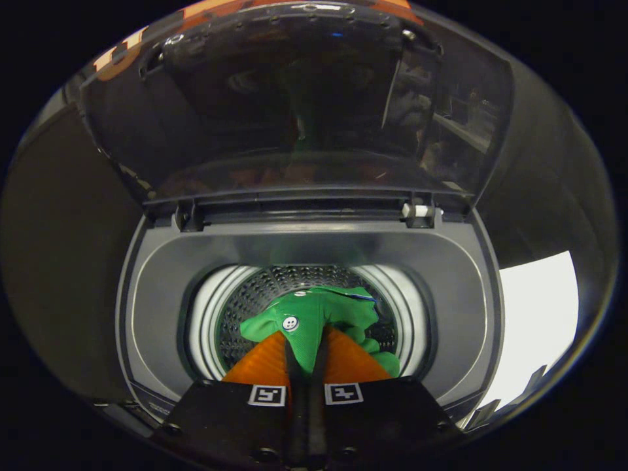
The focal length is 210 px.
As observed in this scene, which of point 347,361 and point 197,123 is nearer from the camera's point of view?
point 347,361

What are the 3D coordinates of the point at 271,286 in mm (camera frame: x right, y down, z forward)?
(-51, 70, 244)

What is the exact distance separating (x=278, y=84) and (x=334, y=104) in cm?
4.1

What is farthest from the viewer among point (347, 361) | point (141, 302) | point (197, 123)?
point (141, 302)

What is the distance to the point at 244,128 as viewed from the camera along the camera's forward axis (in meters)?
0.133

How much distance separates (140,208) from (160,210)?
31 mm

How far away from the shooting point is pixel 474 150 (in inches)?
5.47

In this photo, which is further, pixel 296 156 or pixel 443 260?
pixel 443 260

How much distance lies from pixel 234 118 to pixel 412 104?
12.8cm

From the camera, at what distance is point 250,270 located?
0.808ft

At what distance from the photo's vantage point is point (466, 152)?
0.468 feet

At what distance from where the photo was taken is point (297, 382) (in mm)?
75

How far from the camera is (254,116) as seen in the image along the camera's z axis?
12.4 centimetres

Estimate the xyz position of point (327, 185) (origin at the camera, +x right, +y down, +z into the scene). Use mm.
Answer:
(12, -50, 183)

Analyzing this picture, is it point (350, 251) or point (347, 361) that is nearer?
point (347, 361)

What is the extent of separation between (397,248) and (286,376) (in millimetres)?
173

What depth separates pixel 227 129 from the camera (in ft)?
0.431

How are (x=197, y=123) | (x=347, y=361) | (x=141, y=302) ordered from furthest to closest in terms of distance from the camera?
1. (x=141, y=302)
2. (x=197, y=123)
3. (x=347, y=361)

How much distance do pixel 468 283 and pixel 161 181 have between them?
321 millimetres

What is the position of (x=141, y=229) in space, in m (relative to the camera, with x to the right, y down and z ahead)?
(-0.198, -0.011, 0.189)

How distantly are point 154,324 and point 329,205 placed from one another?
0.236 metres

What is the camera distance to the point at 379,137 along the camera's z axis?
14.2cm

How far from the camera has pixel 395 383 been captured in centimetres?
6.2
